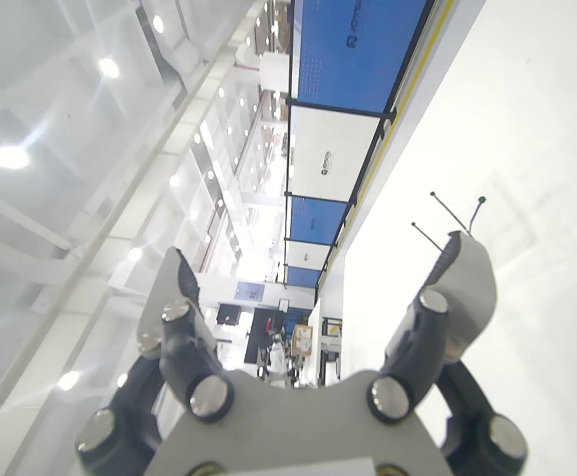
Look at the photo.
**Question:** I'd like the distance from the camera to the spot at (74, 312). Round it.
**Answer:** 5.1 m.

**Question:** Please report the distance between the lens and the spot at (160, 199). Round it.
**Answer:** 6.5 m.

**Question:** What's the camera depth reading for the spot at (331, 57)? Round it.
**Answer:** 1.9 m.

